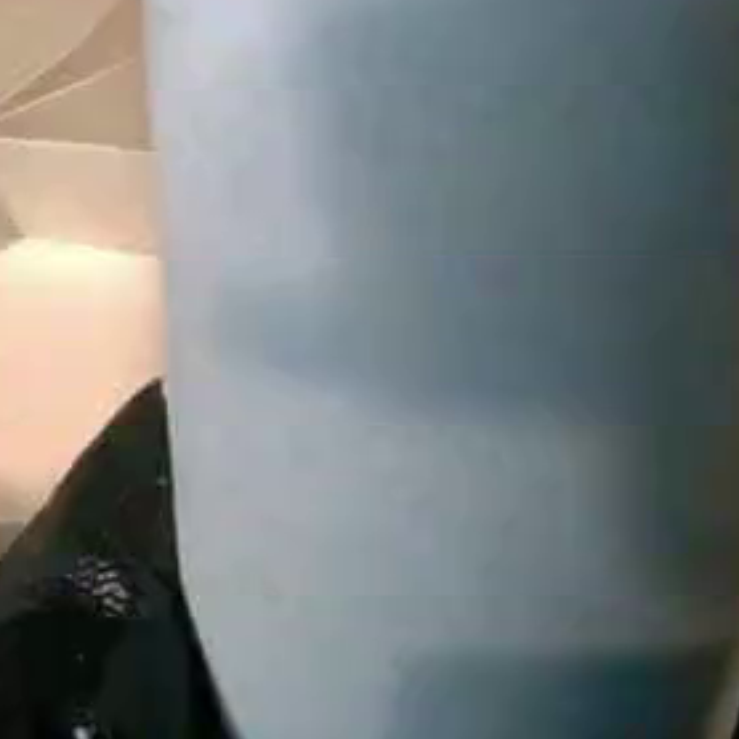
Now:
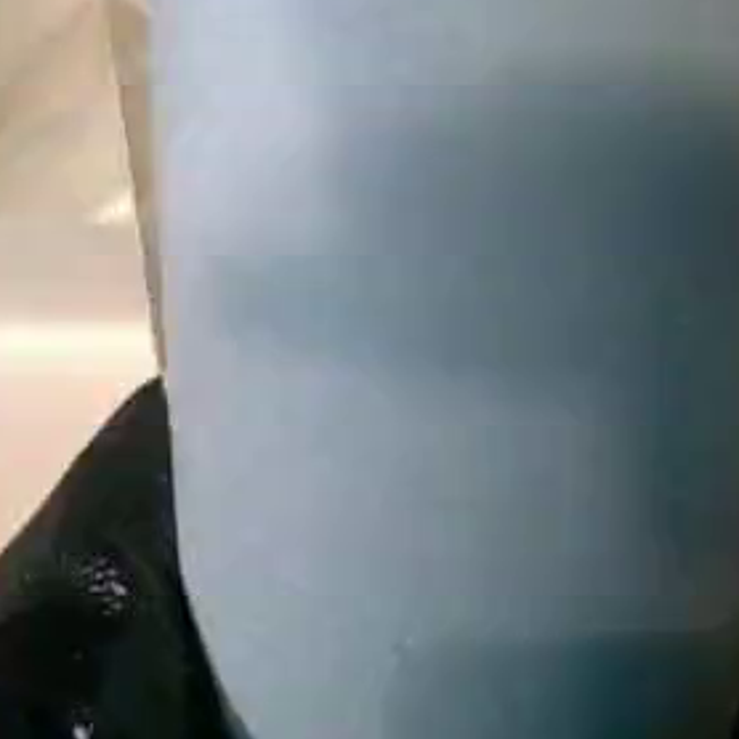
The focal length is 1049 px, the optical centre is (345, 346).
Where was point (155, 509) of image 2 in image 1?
on the gripper
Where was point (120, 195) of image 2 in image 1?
hidden
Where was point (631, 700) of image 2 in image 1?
on the gripper
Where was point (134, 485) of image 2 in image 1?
on the gripper
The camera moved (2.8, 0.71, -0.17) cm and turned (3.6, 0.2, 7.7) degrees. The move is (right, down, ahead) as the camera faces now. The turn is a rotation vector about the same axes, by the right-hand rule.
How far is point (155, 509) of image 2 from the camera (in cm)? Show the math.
In image 1: it moves with the camera, so can't triangulate
Depth ≈ 7.4 cm
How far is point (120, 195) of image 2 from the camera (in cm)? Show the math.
In image 1: hidden, so can't triangulate
Depth ≈ 32.6 cm
